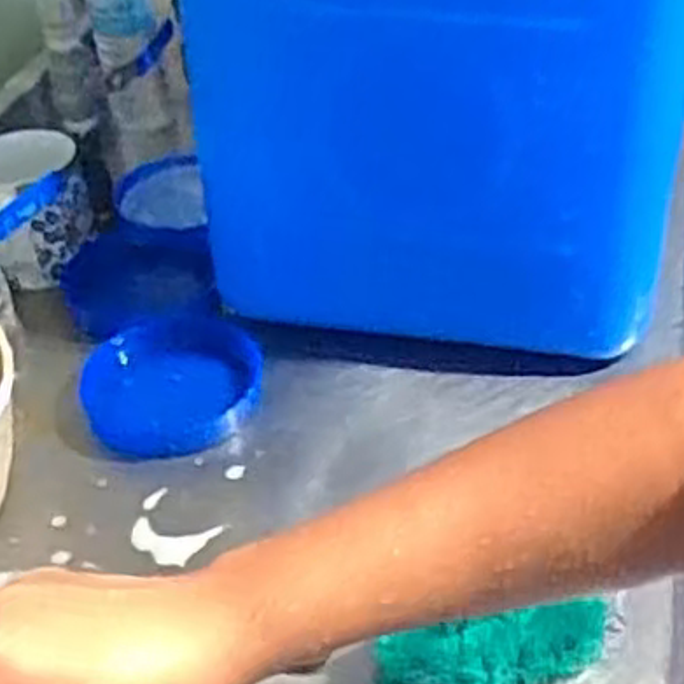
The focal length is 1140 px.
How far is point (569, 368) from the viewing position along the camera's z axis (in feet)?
2.624

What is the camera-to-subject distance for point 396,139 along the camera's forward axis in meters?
0.712

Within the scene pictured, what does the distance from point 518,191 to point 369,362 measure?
174 millimetres

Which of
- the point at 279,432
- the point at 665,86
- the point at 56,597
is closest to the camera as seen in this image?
the point at 56,597

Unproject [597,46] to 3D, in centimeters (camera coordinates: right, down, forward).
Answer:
(15.2, -17.6, 67.0)

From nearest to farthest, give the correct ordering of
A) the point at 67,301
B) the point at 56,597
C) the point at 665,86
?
the point at 56,597 → the point at 665,86 → the point at 67,301

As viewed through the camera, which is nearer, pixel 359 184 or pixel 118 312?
pixel 359 184

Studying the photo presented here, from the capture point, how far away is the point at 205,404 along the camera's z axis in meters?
0.773

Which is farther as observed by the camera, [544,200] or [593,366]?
[593,366]

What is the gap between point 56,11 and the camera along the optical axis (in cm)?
88.1

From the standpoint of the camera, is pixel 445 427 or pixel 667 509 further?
pixel 445 427

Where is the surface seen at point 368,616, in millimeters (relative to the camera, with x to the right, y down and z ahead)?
(10, 97, 402)

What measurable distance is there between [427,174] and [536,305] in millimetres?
124

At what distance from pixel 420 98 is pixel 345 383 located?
217 mm

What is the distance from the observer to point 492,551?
404 mm

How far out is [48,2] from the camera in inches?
34.53

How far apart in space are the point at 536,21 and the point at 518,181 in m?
0.105

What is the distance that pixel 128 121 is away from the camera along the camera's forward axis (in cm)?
112.1

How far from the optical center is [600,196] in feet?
2.385

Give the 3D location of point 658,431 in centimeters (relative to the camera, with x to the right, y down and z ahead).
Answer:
(11.3, 3.2, 40.2)

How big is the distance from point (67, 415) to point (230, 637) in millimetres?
429

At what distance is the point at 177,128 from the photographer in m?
1.152

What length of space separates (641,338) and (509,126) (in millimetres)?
202
